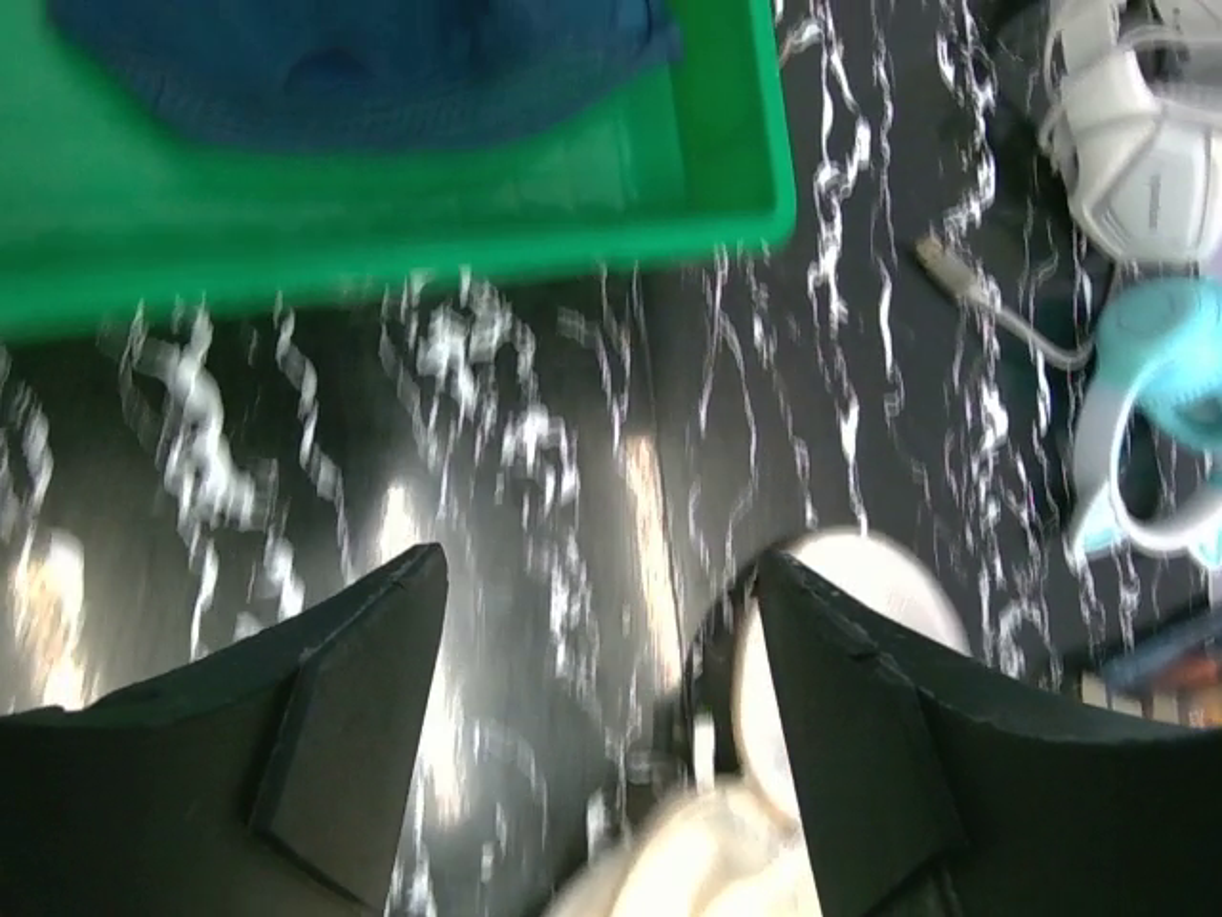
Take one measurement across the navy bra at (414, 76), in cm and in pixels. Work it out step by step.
True size ≈ 17.5 cm
Endpoints: (117, 76), (629, 76)
Apparent size = 629 - 117 = 512 px
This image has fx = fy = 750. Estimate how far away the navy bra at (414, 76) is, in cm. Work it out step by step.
Distance = focal length * true size / apparent size = 750 * 17.5 / 512 = 25.6 cm
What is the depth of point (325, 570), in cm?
29.8
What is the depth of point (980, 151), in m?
0.460
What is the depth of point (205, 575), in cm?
27.9
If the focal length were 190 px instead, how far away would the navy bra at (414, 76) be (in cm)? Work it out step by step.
Distance = focal length * true size / apparent size = 190 * 17.5 / 512 = 6.5 cm
